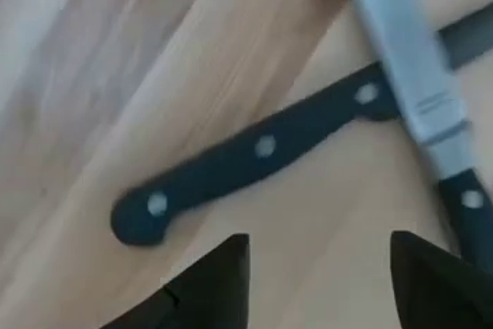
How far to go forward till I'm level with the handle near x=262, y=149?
5.8 cm.
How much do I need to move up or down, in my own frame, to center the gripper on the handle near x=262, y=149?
Up 0.9 cm.
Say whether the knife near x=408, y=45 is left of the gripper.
No.
